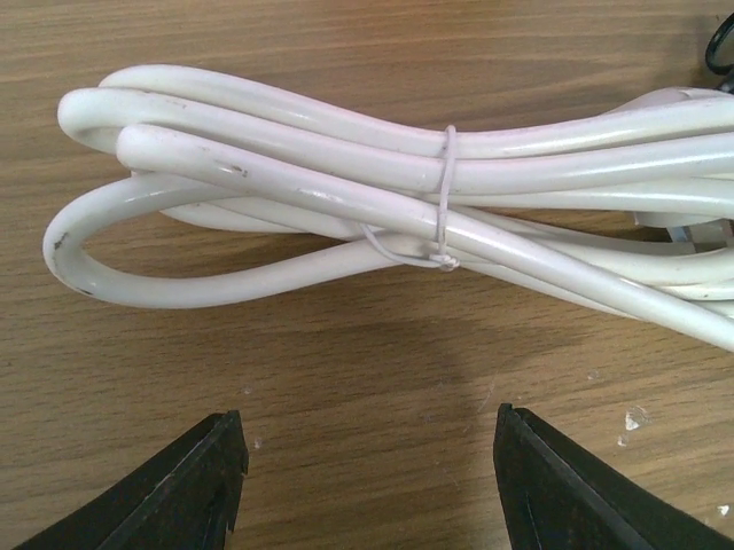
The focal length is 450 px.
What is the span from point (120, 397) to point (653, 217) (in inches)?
5.19

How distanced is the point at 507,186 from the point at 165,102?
0.065 meters

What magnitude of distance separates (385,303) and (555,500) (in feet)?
0.197

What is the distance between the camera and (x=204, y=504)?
0.252ft

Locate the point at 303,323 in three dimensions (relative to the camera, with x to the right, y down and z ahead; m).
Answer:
(-0.015, 0.011, 0.113)

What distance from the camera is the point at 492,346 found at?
114mm

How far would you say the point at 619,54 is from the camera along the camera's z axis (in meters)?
0.137

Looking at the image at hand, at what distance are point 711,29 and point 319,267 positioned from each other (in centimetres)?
14.8

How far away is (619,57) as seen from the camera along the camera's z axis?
5.39 inches

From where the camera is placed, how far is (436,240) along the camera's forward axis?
0.089m

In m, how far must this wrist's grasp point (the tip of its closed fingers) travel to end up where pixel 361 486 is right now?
0.017

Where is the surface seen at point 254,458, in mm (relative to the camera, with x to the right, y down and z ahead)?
(-26, 42, 105)

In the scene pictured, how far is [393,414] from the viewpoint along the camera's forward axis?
0.108 meters

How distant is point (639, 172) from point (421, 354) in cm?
6.1

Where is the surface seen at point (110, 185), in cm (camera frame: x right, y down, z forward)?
(-4.9, -1.8, 8.6)

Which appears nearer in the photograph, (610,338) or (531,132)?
(531,132)

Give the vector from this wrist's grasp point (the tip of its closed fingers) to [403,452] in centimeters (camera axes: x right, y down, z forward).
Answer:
(0.8, 0.7, 1.1)

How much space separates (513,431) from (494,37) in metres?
0.116

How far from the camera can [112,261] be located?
0.374ft

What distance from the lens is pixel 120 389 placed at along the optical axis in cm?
10.7

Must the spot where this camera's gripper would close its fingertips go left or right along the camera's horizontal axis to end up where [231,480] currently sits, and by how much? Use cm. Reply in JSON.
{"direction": "left", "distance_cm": 2.7}

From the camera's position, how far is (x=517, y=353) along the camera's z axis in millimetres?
113

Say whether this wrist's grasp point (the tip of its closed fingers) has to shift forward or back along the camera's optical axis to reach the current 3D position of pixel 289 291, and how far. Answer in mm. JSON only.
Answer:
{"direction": "forward", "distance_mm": 19}

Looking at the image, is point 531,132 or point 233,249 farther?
point 233,249

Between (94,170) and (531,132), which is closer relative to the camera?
(531,132)
